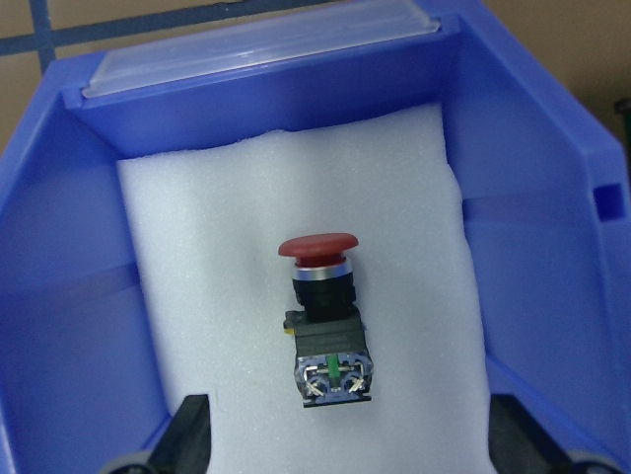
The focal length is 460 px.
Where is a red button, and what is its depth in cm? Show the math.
Pixel: (320, 249)
Opposite edges: (279, 254), (353, 247)
Size in pixels = sqrt((353 - 279)^2 + (254 - 247)^2) = 74 px
Physical size: about 3.4 cm
Distance = focal length * physical size / size in pixels = 460 * 3.4 / 74 = 21.1 cm
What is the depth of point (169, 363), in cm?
24.3
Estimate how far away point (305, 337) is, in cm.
21.2
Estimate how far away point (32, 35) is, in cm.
26.3
